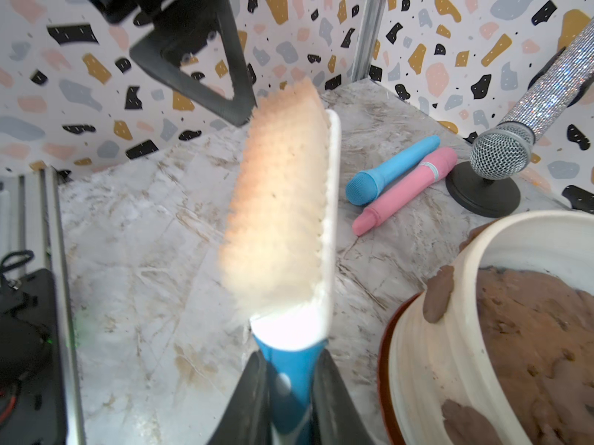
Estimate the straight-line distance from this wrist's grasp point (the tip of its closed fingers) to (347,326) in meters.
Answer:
0.228

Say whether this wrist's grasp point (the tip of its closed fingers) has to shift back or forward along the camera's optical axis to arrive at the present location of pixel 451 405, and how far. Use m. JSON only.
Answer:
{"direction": "forward", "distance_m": 0.047}

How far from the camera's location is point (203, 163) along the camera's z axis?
456 mm

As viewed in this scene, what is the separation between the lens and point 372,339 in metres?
0.297

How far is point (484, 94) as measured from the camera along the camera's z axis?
49.1 centimetres

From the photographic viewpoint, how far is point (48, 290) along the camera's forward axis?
304 mm

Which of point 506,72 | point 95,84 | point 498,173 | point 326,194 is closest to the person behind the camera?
point 326,194

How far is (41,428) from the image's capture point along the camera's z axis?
0.231m

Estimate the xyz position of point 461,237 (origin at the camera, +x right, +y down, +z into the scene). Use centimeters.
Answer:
(24.8, 2.1, 38.4)

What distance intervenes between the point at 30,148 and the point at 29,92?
9.0 cm

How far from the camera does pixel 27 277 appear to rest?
1.021 feet

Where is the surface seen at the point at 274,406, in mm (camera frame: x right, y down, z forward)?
(-7, 53, 77)

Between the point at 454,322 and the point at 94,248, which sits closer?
the point at 454,322

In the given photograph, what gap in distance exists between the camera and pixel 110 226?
37.2cm

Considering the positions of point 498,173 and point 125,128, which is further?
point 125,128

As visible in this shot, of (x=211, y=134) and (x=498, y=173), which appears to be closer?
(x=498, y=173)

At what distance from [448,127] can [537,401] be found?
1.761 ft

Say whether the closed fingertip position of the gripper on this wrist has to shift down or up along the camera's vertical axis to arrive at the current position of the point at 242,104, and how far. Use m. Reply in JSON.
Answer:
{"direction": "up", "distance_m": 0.114}

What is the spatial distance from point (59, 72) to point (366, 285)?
0.541 m

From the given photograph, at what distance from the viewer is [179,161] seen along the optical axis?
0.455 m

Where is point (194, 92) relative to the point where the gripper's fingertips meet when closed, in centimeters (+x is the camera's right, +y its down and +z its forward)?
(-5.9, -12.1, 4.9)

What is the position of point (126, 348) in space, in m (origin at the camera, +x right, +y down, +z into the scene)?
(-0.195, 0.134, 0.280)

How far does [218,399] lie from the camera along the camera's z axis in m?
0.257

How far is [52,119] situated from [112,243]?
0.234 meters

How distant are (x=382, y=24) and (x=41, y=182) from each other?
0.764 meters

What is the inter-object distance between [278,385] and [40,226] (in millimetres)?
480

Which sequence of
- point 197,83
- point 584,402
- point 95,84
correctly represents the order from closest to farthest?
1. point 197,83
2. point 584,402
3. point 95,84
